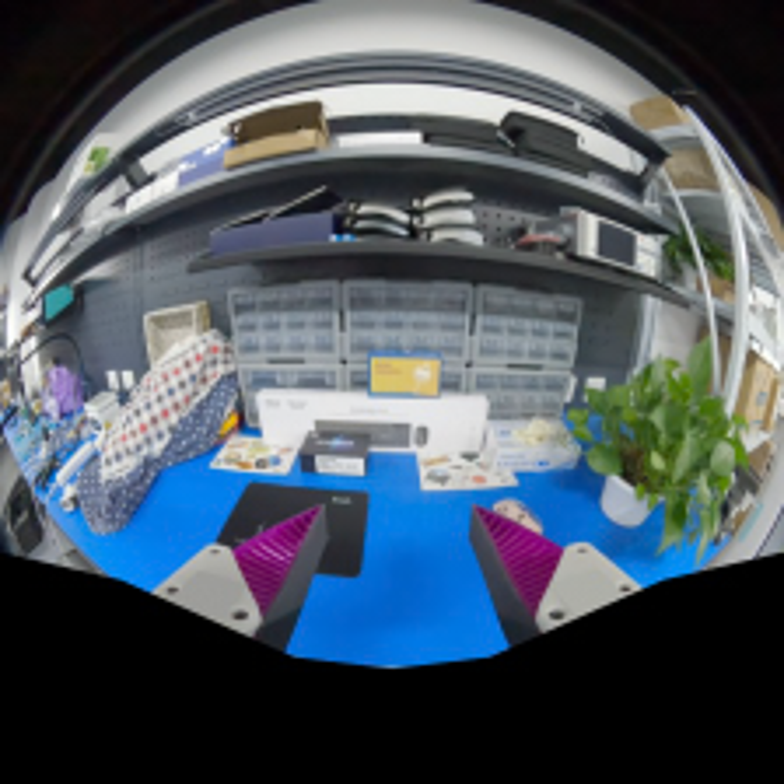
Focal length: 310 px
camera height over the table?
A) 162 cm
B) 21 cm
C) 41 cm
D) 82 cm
C
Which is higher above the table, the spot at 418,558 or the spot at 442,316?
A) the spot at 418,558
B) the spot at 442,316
B
